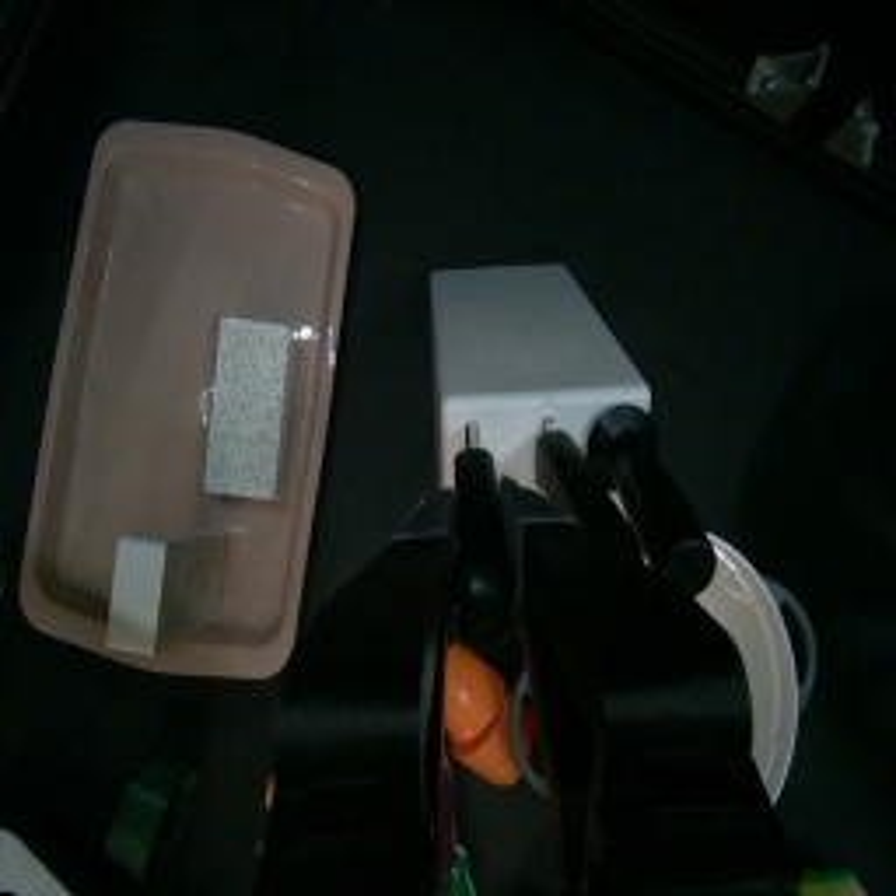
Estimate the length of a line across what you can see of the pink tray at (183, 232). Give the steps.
Physical size ≈ 15.3 cm
Opposite edges: (52, 379), (322, 421)
Apparent size = sqrt((322 - 52)^2 + (421 - 379)^2) = 273 px
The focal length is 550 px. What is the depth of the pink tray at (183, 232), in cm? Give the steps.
Distance from the camera = focal length * physical size / apparent size = 550 * 15.3 / 273 = 30.8 cm
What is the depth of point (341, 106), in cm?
34.0
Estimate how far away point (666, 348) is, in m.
0.33
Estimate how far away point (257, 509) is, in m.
0.32
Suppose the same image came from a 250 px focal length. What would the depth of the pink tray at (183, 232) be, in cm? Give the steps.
Distance from the camera = focal length * physical size / apparent size = 250 * 15.3 / 273 = 14.0 cm
